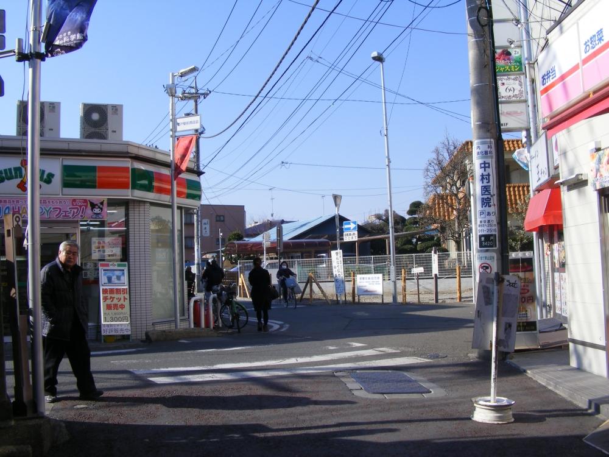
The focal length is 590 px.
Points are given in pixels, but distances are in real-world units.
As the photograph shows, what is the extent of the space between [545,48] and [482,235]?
10.4ft

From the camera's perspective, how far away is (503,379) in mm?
7738

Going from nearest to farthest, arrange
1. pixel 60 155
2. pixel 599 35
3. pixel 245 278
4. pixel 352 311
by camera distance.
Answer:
pixel 599 35 < pixel 60 155 < pixel 352 311 < pixel 245 278

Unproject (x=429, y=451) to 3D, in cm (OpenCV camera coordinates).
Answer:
(104, 186, 491)

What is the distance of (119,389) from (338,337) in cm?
608

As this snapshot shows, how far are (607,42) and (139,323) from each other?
9670mm

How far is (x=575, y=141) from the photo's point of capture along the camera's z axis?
25.9 ft

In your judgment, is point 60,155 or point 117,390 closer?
point 117,390

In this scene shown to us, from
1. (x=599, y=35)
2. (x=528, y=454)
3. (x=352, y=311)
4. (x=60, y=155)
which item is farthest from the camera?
(x=352, y=311)

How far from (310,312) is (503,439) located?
48.7ft

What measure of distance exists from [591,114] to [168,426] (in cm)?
649

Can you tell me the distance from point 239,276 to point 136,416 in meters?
24.5

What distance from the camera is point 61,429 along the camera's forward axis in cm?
526

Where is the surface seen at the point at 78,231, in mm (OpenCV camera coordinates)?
(-4688, 69, 12188)

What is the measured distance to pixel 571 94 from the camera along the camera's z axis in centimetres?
828

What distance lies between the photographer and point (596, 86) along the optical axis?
24.8 ft

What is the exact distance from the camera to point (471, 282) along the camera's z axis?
26.1 m

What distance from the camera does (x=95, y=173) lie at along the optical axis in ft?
39.2

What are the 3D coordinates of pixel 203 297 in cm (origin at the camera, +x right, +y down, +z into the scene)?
(-232, 158, 1344)

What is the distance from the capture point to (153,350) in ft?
35.0

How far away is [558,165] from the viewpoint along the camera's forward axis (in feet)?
32.0

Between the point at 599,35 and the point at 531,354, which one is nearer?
the point at 599,35

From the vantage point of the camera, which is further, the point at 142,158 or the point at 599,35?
the point at 142,158
